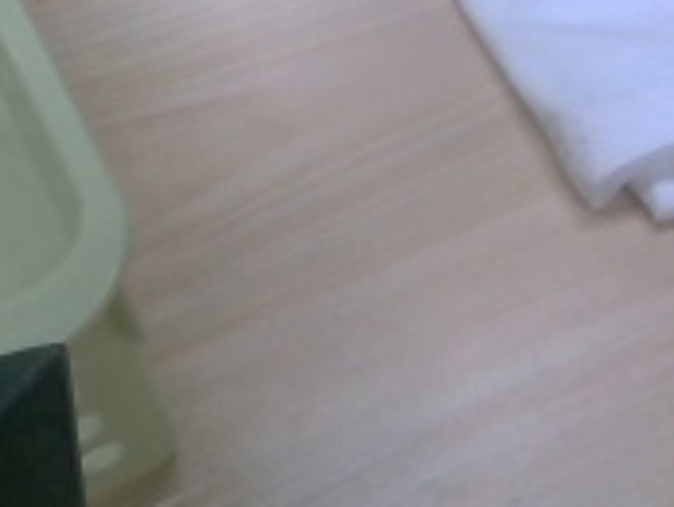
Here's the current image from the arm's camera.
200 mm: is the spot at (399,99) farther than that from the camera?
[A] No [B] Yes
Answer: [B] Yes
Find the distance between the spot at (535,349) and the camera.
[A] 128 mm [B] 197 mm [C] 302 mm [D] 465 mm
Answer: [B] 197 mm
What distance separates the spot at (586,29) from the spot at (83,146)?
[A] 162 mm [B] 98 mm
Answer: [A] 162 mm
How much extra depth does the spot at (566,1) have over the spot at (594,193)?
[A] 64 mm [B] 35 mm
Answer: [B] 35 mm
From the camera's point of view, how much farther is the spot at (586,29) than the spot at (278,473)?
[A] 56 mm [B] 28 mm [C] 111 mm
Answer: [A] 56 mm
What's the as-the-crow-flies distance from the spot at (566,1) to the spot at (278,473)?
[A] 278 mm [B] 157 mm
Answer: [B] 157 mm
